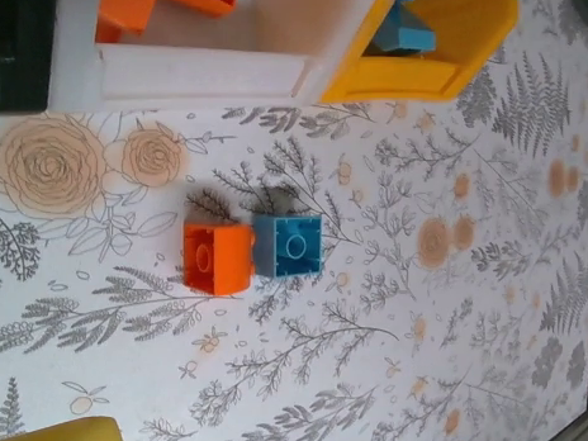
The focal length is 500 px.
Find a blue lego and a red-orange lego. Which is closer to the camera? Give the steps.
Blue lego: pixel (287, 249), depth: about 25.9 cm
Red-orange lego: pixel (218, 268), depth: about 22.6 cm
Compare the depths: 22.6 < 25.9
Answer: red-orange lego
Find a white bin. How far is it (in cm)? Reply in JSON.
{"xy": [255, 61], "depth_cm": 21.0}
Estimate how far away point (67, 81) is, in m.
0.157
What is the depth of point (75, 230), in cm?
20.8
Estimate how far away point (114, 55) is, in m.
0.169
